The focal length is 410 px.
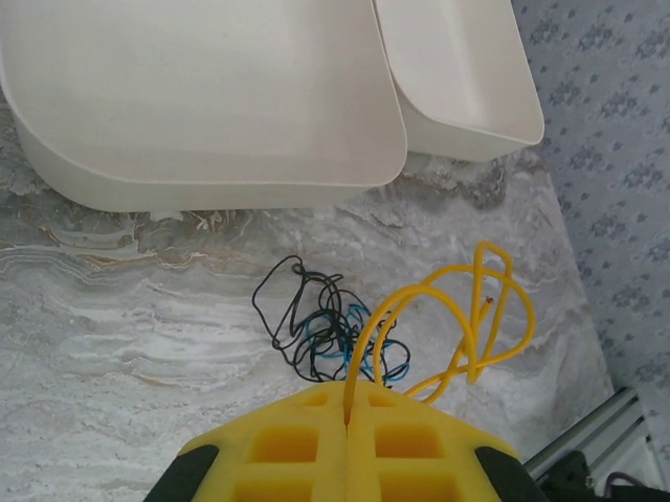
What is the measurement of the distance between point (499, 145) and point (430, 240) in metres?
0.132

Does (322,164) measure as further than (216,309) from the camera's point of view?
Yes

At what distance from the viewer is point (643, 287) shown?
24.12 inches

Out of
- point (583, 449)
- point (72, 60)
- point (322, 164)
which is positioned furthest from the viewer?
point (583, 449)

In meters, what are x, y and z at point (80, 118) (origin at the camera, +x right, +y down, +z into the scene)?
(-0.165, -0.084, 0.258)

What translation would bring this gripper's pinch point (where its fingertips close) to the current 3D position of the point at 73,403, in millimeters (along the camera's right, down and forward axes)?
(-149, 49, 132)

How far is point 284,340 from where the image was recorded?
0.308 m

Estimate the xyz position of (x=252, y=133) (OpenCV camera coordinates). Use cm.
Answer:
(-7.1, -9.6, 33.2)

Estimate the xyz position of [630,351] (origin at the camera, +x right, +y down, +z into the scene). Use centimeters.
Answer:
(45.2, 15.6, 63.1)

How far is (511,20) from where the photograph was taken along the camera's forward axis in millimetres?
507

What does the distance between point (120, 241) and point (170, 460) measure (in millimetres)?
139

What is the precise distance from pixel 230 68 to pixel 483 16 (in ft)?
1.249

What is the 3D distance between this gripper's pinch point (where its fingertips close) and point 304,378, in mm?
217

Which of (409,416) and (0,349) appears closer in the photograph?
(409,416)

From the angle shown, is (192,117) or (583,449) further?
(583,449)

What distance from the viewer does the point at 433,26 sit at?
0.540 metres

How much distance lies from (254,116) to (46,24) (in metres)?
0.145

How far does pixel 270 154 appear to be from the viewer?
33.7cm

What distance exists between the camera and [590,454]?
1.682 feet

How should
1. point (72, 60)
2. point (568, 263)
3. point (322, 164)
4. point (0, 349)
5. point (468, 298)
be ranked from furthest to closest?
point (568, 263) → point (468, 298) → point (322, 164) → point (72, 60) → point (0, 349)

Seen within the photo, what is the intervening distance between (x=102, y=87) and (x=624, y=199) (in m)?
0.691

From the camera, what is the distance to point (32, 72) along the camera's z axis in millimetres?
245

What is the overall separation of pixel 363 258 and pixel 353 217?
40 millimetres

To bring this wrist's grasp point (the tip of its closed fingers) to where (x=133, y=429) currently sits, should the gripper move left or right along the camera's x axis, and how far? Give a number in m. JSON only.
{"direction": "left", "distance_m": 0.122}

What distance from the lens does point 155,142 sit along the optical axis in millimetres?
284

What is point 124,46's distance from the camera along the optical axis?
0.937 feet

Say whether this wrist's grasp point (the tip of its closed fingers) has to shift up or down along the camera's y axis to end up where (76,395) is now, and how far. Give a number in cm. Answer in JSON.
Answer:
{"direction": "down", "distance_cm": 4.6}
